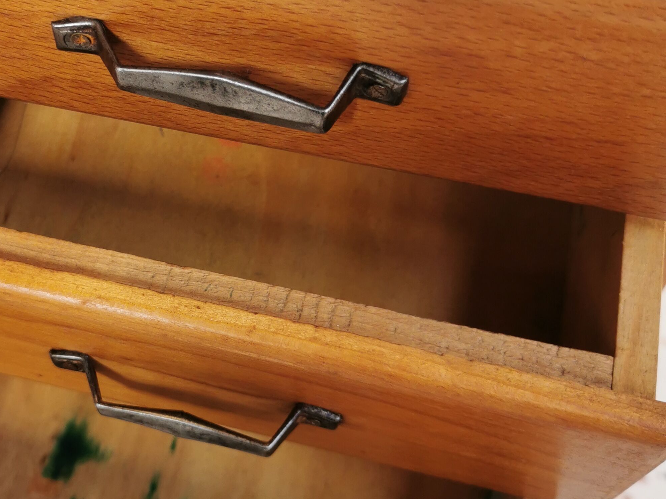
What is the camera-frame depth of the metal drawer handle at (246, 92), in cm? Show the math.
Opposite edges: (57, 47), (400, 103)
True size across the view ≈ 12.2 cm
Size in the image = √((400 - 57)² + (103 - 47)²) = 348 px
Focal length ≈ 950 px
Depth = focal length · true size / size in the image = 950 · 12.2 / 348 = 33.3 cm
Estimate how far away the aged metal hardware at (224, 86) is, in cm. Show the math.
Opposite edges: (57, 48), (399, 104)
True size across the view ≈ 12.2 cm
Size in the image = √((399 - 57)² + (104 - 48)²) = 347 px
Depth = focal length · true size / size in the image = 950 · 12.2 / 347 = 33.4 cm
